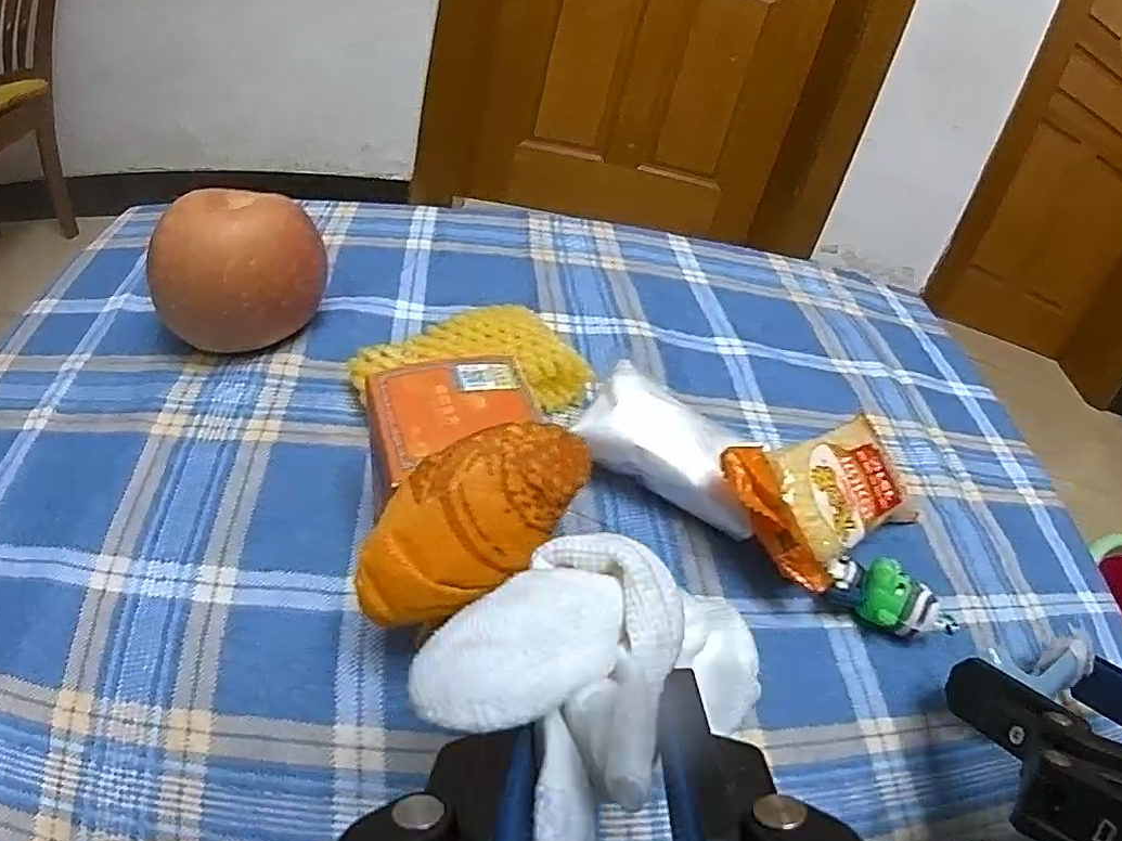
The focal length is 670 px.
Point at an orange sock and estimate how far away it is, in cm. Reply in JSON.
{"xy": [477, 526], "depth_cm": 13.6}
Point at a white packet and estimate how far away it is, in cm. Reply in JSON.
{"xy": [661, 450], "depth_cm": 21.1}
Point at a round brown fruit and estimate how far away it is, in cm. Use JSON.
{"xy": [239, 271], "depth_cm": 20.4}
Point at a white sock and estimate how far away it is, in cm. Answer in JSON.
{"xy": [553, 656], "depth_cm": 9.5}
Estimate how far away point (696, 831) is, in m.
0.076
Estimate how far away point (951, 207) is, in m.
1.403
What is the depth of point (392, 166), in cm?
132.8
